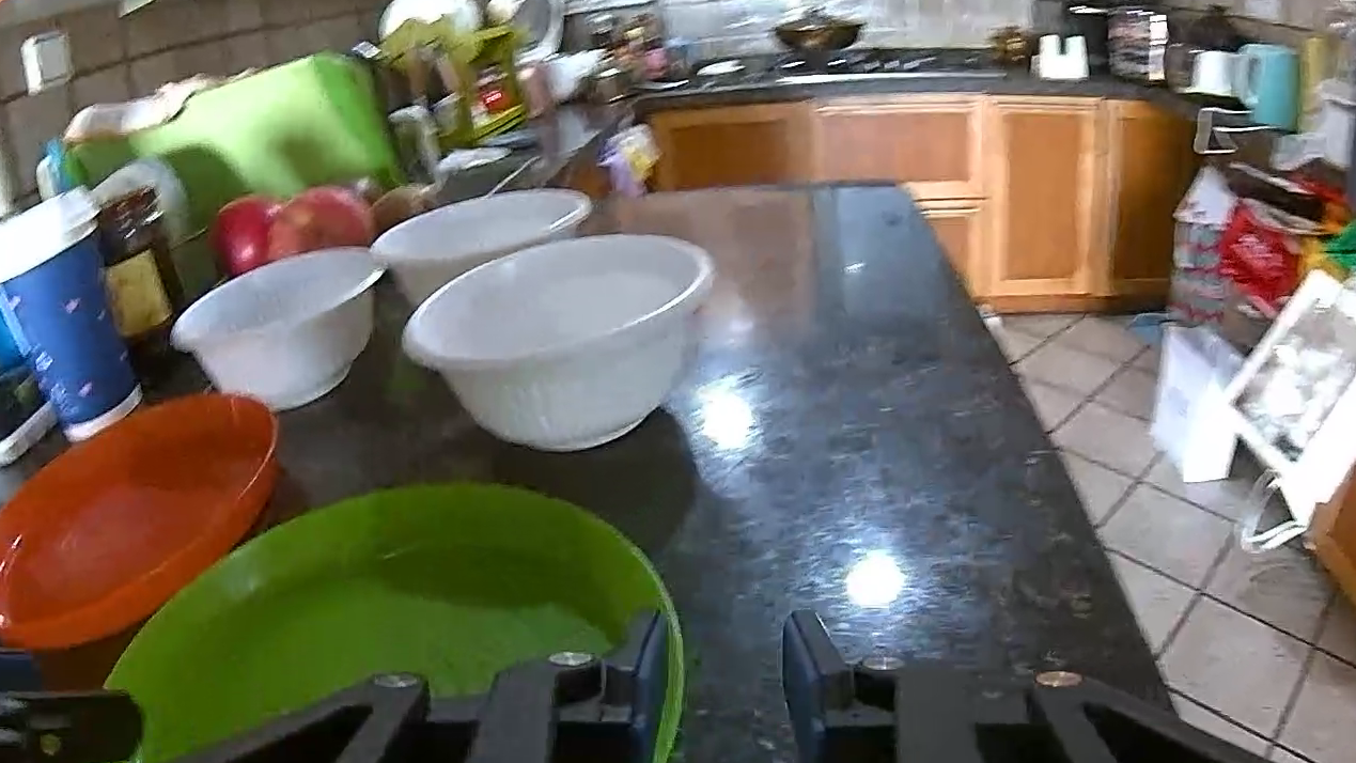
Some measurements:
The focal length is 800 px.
Q: Which way, left or right, should the blue paper cup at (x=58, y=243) be pushed, as seen from the camera, to bring it to the middle of the picture?
1: left
2: right
A: 2
Q: To move the blue paper cup closer to the middle of the picture, which way would it have to go, left or right?
1: left
2: right
A: 2
